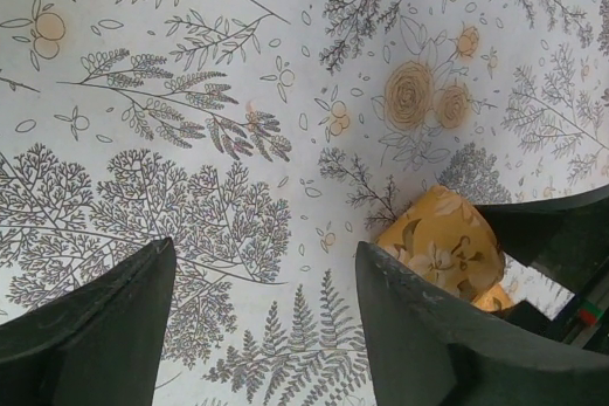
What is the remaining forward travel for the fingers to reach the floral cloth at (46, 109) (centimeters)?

The floral cloth at (46, 109) is 6.2 cm ahead.

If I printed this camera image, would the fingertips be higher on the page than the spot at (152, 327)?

Yes.

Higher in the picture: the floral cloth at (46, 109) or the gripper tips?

The floral cloth at (46, 109) is higher in the picture.

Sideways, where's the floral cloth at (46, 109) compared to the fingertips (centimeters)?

Probably 8.2 cm left.

